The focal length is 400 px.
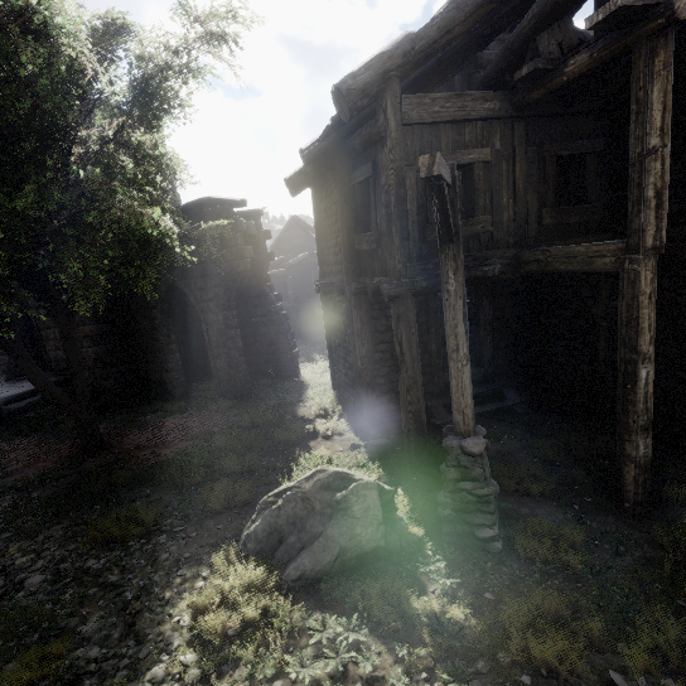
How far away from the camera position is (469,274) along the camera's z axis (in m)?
7.57

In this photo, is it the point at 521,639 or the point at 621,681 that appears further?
the point at 521,639

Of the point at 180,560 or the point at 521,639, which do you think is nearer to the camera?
the point at 521,639

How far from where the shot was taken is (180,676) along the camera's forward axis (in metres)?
3.99

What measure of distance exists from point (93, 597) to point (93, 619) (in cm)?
45

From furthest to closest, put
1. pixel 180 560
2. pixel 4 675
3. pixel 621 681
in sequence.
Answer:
pixel 180 560 → pixel 4 675 → pixel 621 681

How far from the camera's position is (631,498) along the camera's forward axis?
6056 millimetres

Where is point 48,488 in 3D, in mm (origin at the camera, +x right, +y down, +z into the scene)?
(-6319, 3137, 8483)

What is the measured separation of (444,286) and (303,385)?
1119 cm

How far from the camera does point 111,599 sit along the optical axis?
16.9 ft

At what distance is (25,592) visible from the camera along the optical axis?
5402 mm

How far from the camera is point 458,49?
28.5ft

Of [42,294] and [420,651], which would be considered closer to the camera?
[420,651]

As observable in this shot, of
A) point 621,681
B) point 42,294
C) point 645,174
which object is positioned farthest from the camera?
point 42,294

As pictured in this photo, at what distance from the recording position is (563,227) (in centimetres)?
803

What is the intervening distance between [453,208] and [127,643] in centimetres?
636

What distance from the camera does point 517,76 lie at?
21.5ft

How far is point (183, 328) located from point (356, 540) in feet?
51.1

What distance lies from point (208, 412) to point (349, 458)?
6393 mm

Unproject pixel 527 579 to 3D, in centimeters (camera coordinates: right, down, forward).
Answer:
(242, 310, 514)

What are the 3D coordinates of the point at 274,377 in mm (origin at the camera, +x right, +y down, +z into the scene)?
(-2861, 1473, 16702)

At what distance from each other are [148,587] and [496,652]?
445 centimetres

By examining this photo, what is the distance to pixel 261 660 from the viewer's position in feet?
13.4
